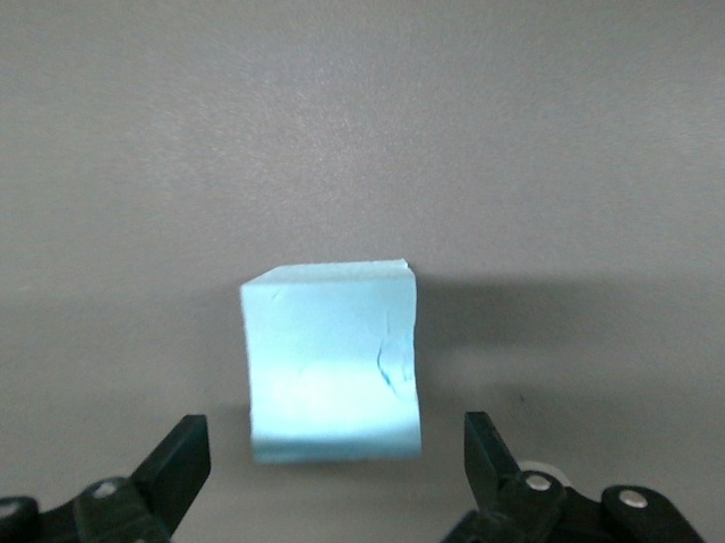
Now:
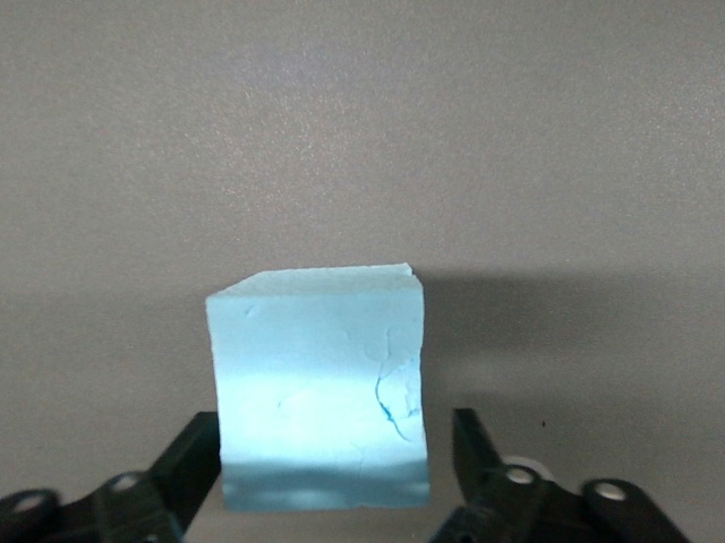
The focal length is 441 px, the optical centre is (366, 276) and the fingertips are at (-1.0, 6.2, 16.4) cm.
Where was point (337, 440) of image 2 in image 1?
[348, 403]
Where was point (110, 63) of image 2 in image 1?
[150, 87]
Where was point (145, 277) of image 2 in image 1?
[178, 271]
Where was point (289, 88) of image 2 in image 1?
[303, 110]
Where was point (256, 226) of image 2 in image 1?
[274, 227]
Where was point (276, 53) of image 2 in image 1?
[292, 79]
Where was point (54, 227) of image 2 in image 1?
[99, 229]
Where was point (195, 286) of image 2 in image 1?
[221, 279]
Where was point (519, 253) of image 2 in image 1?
[502, 252]
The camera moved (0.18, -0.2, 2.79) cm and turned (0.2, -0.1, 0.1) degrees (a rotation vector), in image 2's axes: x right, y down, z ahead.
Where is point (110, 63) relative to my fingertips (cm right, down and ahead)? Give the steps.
Same point in image 1: (150, 87)
Lens distortion: small
Corrected for the turn = (150, 87) rotated by (-0.2, 0.1, -0.1) degrees = (151, 89)
Disparity in x = 151 - 110 = 41 px
Pixels from centre = 151 - 366 = -215 px
Depth = (focal length * move right - pixels from centre * move ahead) / disparity = (441 * 0.18 - (-215) * 2.79) / 41 = (79.38 - (-599.85)) / 41 = 679.23 / 41 = 16.6 cm
Right of the camera ≈ -9.8 cm
Down from the camera ≈ -8.1 cm
Offset = (right, down, depth) - fingertips = (-9.8, -8.1, 16.6) - (-1.0, 6.2, 16.4) = (-8.8, -14.3, 0.2) cm
If I closed now, would that point be between the fingertips? no
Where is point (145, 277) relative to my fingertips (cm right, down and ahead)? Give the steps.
Same point in image 1: (178, 271)
Lens distortion: small
Corrected for the turn = (178, 271) rotated by (-0.2, 0.1, -0.1) degrees = (179, 273)
Disparity in x = 179 - 145 = 34 px
Pixels from centre = 179 - 366 = -187 px
Depth = (focal length * move right - pixels from centre * move ahead) / disparity = (441 * 0.18 - (-187) * 2.79) / 34 = (79.38 - (-521.73)) / 34 = 601.11 / 34 = 17.7 cm
Right of the camera = (x - centre x) * depth / focal length = (145 - 366) * 17.7 / 441 = -8.9 cm
Down from the camera = (y - centre y) * depth / focal length = (277 - 276) * 17.7 / 441 = 0.0 cm
Offset = (right, down, depth) - fingertips = (-8.9, 0.0, 17.7) - (-1.0, 6.2, 16.4) = (-7.9, -6.2, 1.3) cm
If I closed now, would that point be between the fingertips? no
